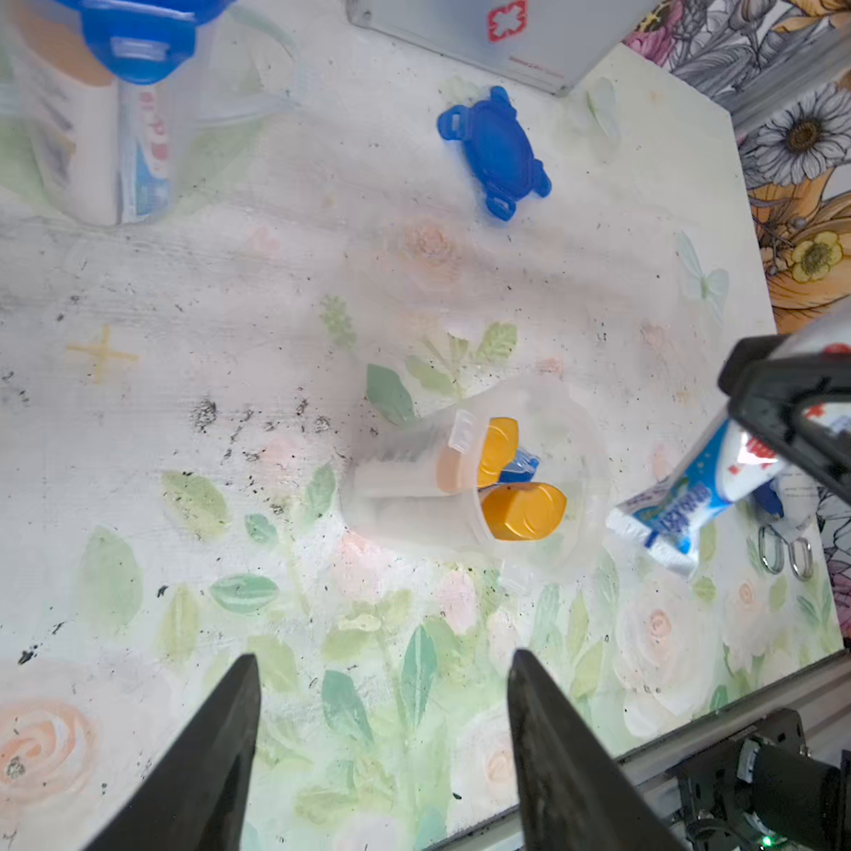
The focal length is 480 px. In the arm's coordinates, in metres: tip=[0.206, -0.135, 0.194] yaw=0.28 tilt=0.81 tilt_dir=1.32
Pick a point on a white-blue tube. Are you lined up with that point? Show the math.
White-blue tube: at (696, 483)
Going straight down, the gripper lands at: (226, 580)
Gap right in the picture: about 0.101 m
Gap up in the picture: about 0.040 m
Picture right, in the arm's axes = (cos(yaw), sin(yaw)) = (cos(0.28), sin(0.28)) = (0.961, 0.276)
Picture up, in the arm's axes = (-sin(yaw), cos(yaw)) = (-0.276, 0.961)
Move = gap right * picture right + gap up * picture up = 0.101 * (0.961, 0.276) + 0.040 * (-0.276, 0.961) = (0.086, 0.066) m
Target = tip + move = (0.206, -0.135) + (0.086, 0.066) = (0.292, -0.069) m
Length of the move = sqrt(0.086^2 + 0.066^2) = 0.108 m
Lined up (within 0.02 m)? 0.108 >= 0.02, so no
